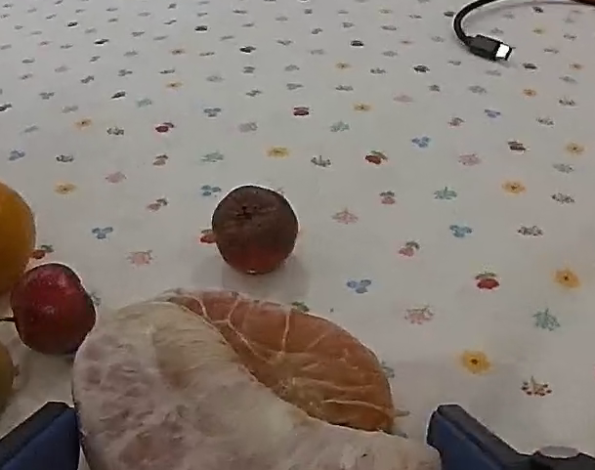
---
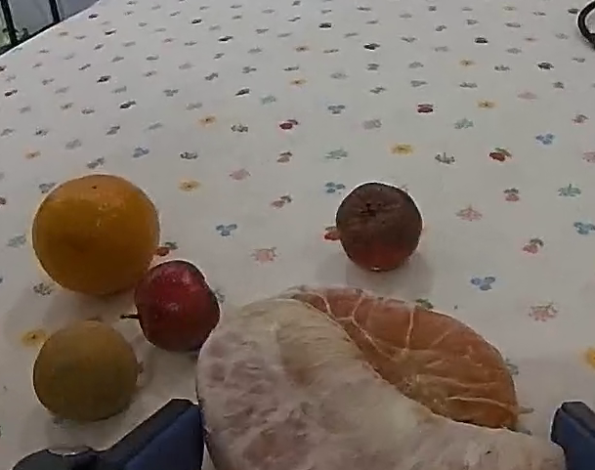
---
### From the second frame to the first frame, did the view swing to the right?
yes

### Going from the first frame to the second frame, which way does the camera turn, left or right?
left

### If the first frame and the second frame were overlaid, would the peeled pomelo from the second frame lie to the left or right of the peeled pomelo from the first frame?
right

